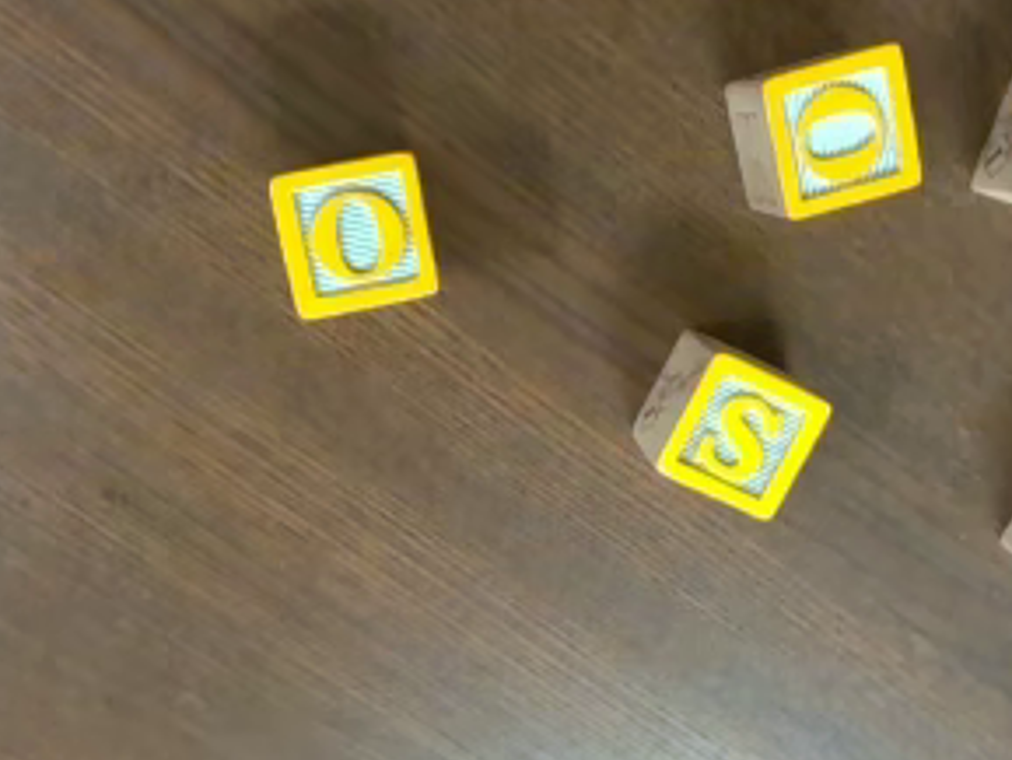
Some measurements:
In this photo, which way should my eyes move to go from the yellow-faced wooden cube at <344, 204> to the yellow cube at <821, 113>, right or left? right
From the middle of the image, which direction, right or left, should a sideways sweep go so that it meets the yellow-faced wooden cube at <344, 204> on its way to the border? left
